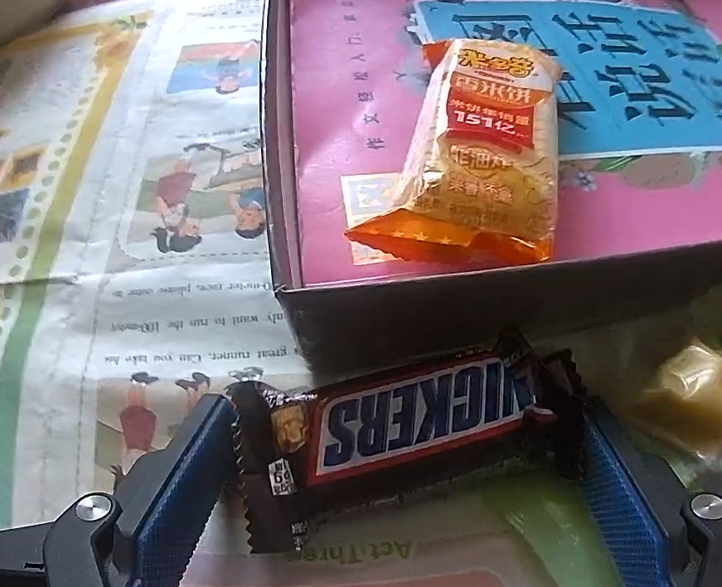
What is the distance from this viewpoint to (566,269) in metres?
0.10

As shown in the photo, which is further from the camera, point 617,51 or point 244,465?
point 617,51

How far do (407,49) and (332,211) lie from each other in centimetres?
9.2

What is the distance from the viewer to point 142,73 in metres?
0.21

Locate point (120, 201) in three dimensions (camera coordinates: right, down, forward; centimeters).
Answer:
(-8.6, -3.2, 16.6)

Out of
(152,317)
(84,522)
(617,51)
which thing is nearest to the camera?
(84,522)

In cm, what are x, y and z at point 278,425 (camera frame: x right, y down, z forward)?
(-1.8, 2.8, 10.7)

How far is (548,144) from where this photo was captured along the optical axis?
125 millimetres

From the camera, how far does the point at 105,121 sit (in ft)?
0.62

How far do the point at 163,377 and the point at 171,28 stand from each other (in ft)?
0.63

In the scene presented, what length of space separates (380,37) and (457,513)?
0.18 m

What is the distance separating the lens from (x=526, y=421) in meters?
0.10

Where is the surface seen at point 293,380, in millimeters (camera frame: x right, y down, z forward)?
(-17, 23, 130)

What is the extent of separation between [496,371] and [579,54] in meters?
0.16

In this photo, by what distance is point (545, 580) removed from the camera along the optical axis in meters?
0.10

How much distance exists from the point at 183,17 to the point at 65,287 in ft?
0.55

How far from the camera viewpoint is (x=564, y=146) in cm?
15.9

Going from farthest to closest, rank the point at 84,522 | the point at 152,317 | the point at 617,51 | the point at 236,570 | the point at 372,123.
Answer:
1. the point at 617,51
2. the point at 372,123
3. the point at 152,317
4. the point at 236,570
5. the point at 84,522

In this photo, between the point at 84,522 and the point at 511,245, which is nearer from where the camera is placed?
the point at 84,522

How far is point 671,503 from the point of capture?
7.0 cm

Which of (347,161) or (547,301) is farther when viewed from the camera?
(347,161)

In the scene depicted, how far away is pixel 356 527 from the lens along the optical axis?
11.0 cm
